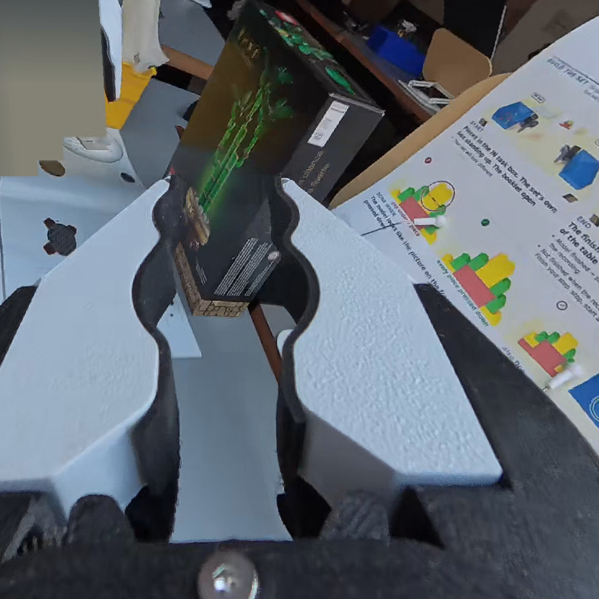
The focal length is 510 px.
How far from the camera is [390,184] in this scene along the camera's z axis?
0.492 meters

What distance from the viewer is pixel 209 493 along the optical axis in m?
0.406

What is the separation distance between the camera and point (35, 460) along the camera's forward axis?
6.5 centimetres

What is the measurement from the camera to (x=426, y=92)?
226.2 centimetres

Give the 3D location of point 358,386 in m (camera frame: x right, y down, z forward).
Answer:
(0.008, 0.012, 0.079)

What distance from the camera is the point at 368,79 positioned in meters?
2.453

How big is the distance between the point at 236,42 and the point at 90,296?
0.466 metres

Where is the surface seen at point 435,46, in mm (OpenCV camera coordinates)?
(576, -1090, 2147)

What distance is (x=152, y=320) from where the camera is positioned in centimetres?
9.8

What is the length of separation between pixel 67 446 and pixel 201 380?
1.353 feet

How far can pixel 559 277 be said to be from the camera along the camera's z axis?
15.38 inches

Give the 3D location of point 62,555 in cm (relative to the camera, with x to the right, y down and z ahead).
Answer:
(-2.5, 2.6, 5.4)

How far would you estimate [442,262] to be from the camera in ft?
1.444

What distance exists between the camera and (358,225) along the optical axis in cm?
49.0
